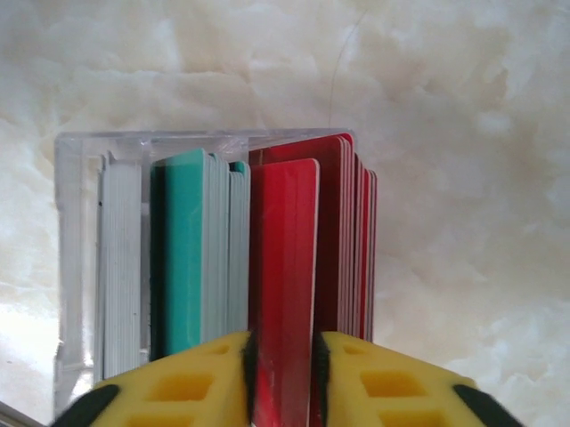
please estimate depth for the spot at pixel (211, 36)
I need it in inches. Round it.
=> 6
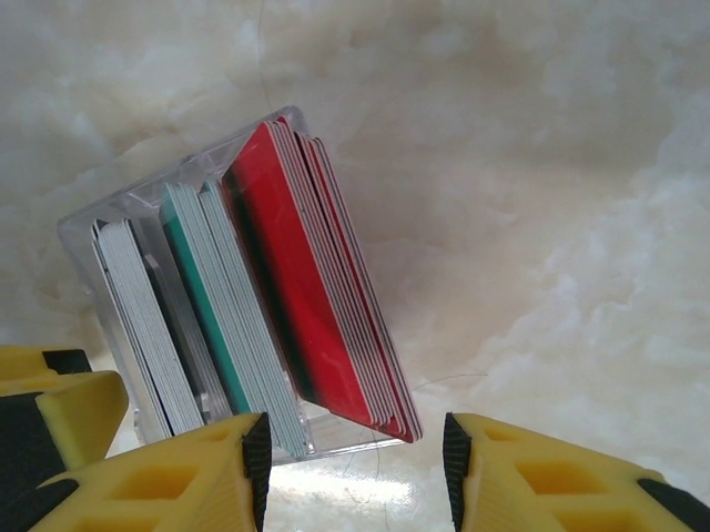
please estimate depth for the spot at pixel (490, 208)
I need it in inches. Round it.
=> 7
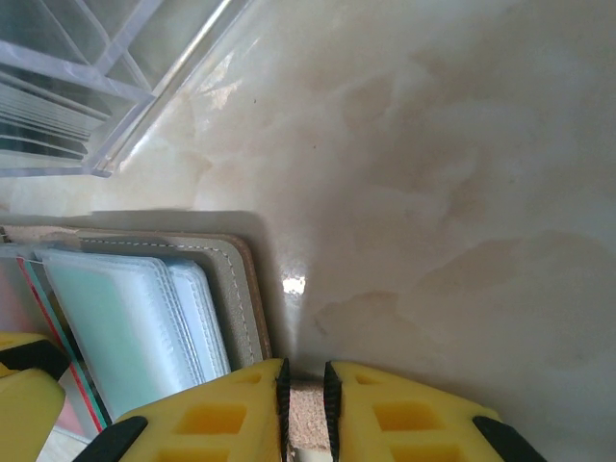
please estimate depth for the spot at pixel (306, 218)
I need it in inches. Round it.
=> 3
